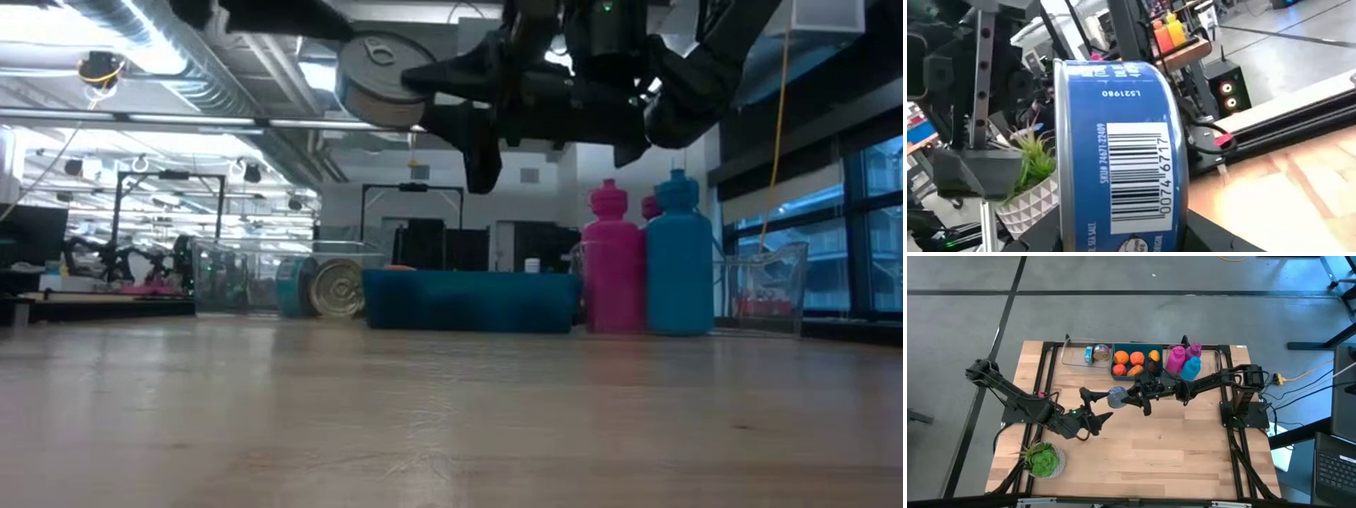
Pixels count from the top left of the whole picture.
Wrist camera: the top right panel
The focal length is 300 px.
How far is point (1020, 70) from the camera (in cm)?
20.5
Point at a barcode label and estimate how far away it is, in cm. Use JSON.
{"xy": [1143, 178], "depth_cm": 7.7}
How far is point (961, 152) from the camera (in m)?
0.21
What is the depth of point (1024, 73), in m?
0.20
